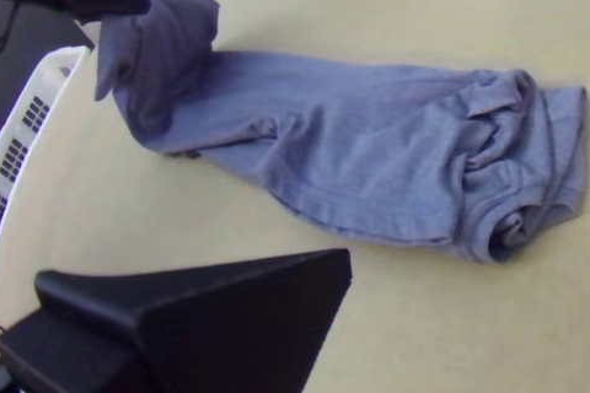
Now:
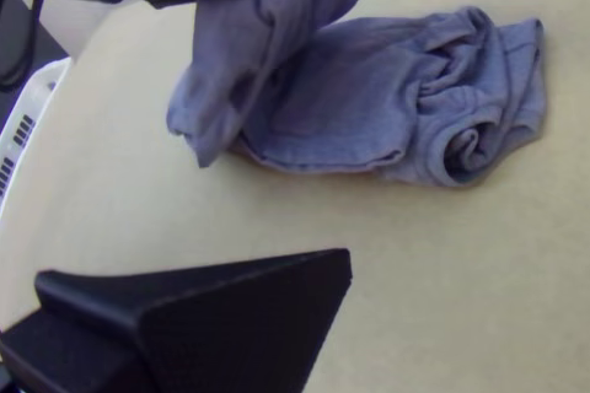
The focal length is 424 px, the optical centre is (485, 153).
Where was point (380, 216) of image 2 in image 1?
[419, 283]
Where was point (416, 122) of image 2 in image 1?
[462, 203]
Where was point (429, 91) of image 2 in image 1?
[474, 166]
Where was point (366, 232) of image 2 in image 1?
[406, 298]
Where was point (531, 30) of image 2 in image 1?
[576, 99]
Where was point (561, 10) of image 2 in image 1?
out of view
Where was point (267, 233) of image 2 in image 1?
hidden
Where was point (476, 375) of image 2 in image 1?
out of view
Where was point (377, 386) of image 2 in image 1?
out of view
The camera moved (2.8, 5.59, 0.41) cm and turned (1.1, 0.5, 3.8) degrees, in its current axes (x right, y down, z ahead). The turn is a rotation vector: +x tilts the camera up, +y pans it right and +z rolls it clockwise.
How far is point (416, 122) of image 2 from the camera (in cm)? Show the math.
In image 1: (462, 203)
Lens distortion: small
With the camera's turn undone = (462, 203) rotated by (-1.1, -0.5, -3.8) degrees = (462, 213)
Parallax in y = 213 - 122 = 91 px
Pixels from centre = 213 - 153 = 60 px
Depth = (focal length * move down - pixels from centre * move ahead) / parallax = (424 * 5.59 - 60 * 0.41) / 91 = (2370.16 - 24.6) / 91 = 2345.56 / 91 = 25.8 cm
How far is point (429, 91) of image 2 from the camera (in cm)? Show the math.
In image 1: (474, 166)
Lens distortion: small
With the camera's turn undone = (474, 166) rotated by (-1.1, -0.5, -3.8) degrees = (471, 175)
Parallax in y = 175 - 91 = 84 px
Pixels from centre = 175 - 153 = 22 px
Depth = (focal length * move down - pixels from centre * move ahead) / parallax = (424 * 5.59 - 22 * 0.41) / 84 = (2370.16 - 9.02) / 84 = 2361.14 / 84 = 28.1 cm
